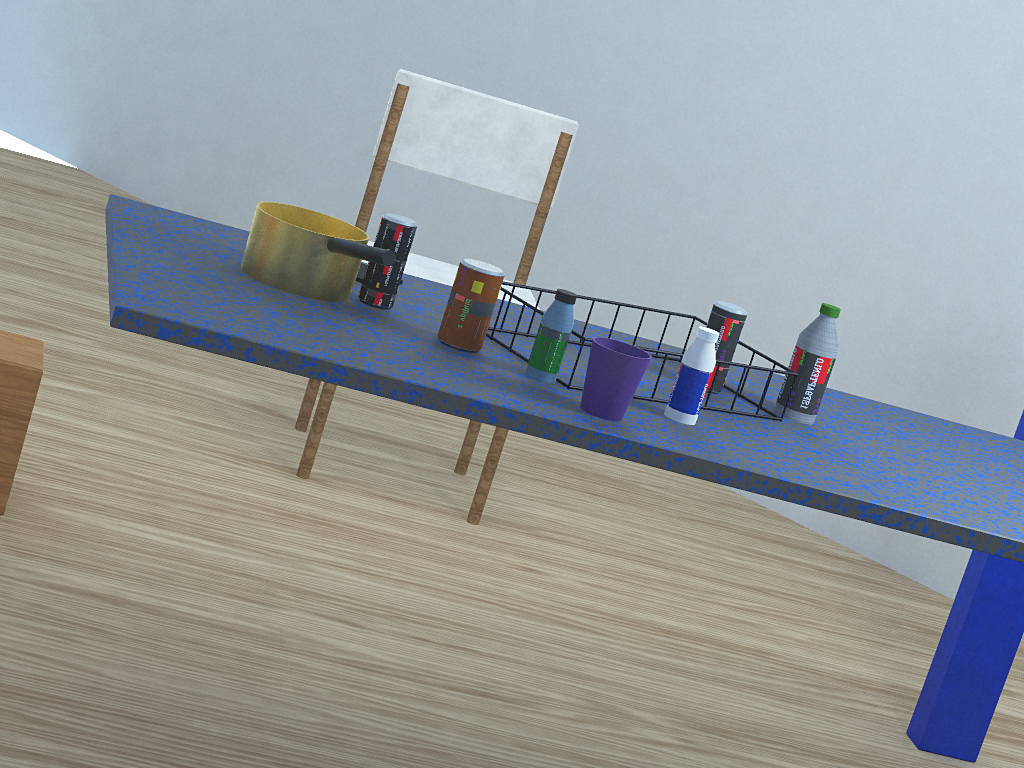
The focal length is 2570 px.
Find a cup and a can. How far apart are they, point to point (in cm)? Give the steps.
Cup: pixel (612, 377), depth ≈ 349.0 cm
Can: pixel (383, 277), depth ≈ 374.4 cm
Offset in the image plane ≈ 35.5 cm
Depth offset = 374.4 - 349.0 = 25.4 cm
Total distance = sqrt(offset in the image plane^2 + depth offset^2) = sqrt(35.5^2 + 25.4^2) = 43.7 cm
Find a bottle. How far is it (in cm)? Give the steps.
Pixel: (552, 338)
Edge pixels: (539, 380), (567, 291)
Apparent span = sqrt((567 - 539)^2 + (380 - 291)^2) = 93 px
Real span ≈ 13.1 cm
Distance from the camera = focal length * real span / apparent span = 2570 * 13.1 / 93 = 362.0 cm
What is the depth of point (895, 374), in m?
6.286
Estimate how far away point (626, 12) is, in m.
6.788
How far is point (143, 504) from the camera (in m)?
4.967
